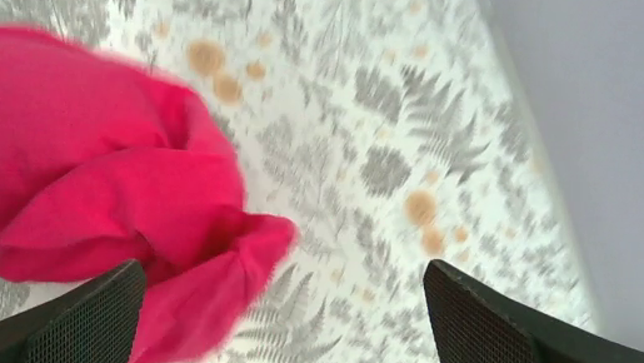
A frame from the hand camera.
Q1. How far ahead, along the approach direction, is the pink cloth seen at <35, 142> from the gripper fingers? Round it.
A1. 17 cm

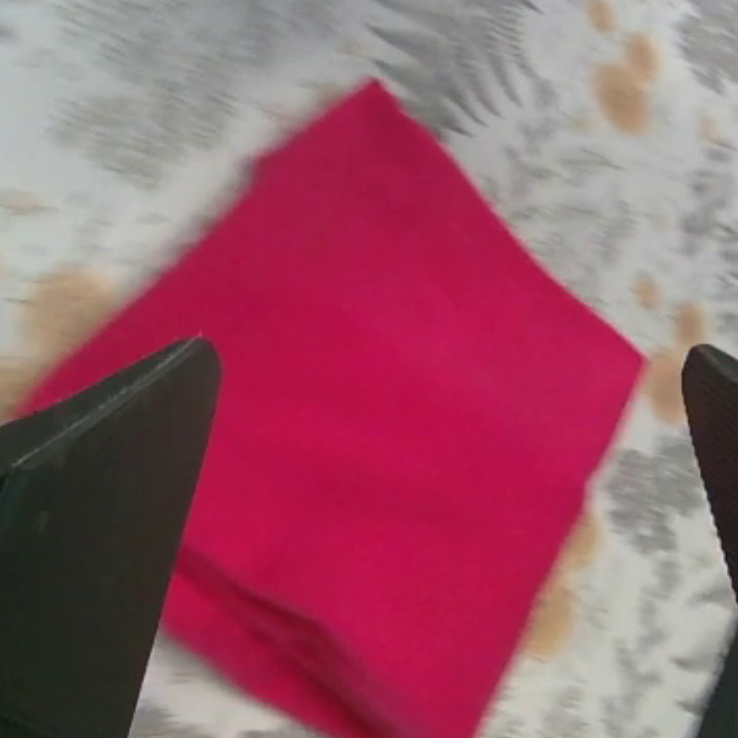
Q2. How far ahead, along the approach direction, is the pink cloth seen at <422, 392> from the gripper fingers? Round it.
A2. 10 cm

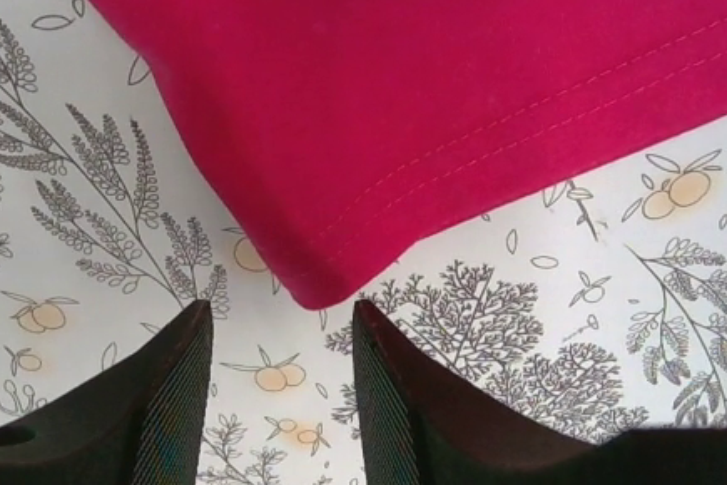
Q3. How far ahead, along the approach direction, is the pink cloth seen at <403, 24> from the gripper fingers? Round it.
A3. 3 cm

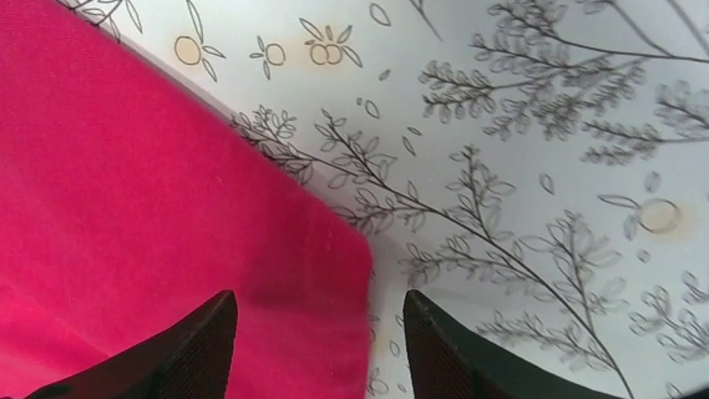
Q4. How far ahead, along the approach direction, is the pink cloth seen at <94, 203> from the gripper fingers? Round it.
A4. 4 cm

